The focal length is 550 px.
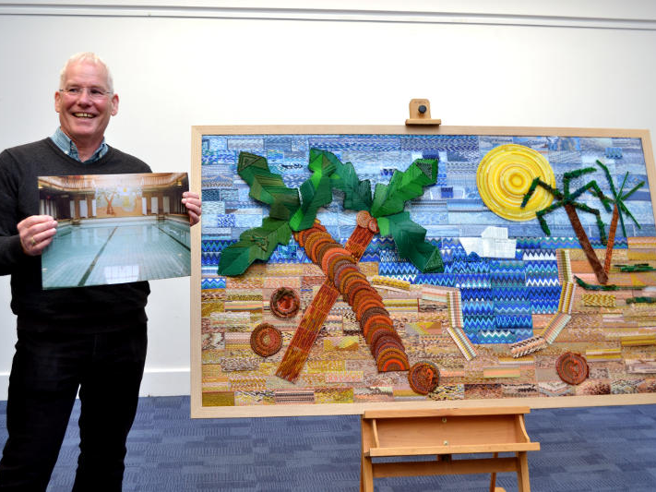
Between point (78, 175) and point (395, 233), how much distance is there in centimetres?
96

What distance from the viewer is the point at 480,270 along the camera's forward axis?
183 centimetres

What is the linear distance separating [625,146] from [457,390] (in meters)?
1.07

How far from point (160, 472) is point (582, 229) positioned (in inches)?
72.9

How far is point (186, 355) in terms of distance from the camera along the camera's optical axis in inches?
129

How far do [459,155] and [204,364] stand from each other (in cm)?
109

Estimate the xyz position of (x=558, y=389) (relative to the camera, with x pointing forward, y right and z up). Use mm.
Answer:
(1790, 745, -463)

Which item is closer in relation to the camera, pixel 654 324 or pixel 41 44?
pixel 654 324

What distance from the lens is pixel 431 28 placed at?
347 cm

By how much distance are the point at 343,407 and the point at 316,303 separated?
332mm

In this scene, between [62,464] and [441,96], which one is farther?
[441,96]

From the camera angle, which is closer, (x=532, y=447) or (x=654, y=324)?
(x=532, y=447)

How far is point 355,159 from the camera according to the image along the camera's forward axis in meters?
1.81

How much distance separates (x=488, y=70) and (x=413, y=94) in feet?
1.65

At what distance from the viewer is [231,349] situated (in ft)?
5.61

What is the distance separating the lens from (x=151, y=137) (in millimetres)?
3297

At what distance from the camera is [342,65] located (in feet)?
11.1

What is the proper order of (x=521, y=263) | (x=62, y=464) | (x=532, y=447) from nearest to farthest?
(x=532, y=447) < (x=521, y=263) < (x=62, y=464)

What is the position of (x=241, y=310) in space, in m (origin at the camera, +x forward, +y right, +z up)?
(1.72, -0.27, -0.20)

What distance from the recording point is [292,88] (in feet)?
11.0

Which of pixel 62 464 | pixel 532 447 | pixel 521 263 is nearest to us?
pixel 532 447

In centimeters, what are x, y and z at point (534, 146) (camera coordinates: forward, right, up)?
(192, 72, 35)

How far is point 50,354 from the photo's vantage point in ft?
4.16
